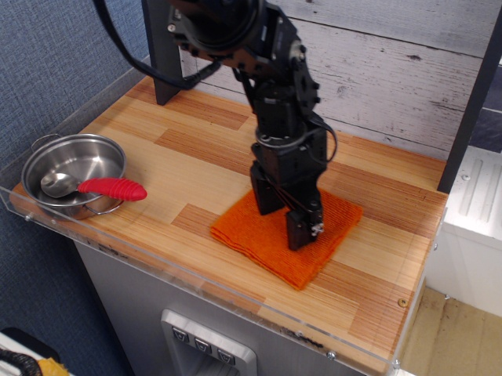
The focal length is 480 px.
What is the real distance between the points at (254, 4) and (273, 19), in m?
0.050
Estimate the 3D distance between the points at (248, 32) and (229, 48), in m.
0.014
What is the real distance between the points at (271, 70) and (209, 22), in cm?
6.1
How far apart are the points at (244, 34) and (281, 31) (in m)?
0.051
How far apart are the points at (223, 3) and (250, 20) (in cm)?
2.3
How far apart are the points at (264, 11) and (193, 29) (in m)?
0.039
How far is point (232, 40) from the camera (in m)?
0.252
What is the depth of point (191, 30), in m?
0.255
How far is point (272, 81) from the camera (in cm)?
31.9
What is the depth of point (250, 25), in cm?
24.9
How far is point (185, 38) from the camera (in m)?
0.278
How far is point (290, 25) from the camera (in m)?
0.304
